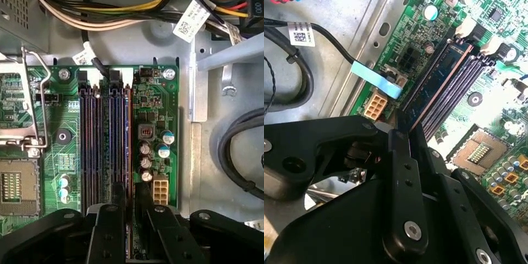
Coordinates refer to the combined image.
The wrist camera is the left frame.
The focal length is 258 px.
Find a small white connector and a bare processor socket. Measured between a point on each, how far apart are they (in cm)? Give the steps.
Small white connector: at (160, 192), depth: about 16.8 cm
Bare processor socket: at (11, 186), depth: about 18.3 cm
Offset in the image plane: about 10.4 cm
Depth offset = 18.3 - 16.8 = 1.5 cm
Total distance = sqrt(offset in the image plane^2 + depth offset^2) = sqrt(10.4^2 + 1.5^2) = 10.5 cm
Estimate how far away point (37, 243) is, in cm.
8.7
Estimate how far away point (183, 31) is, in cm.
15.1
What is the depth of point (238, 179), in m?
0.183
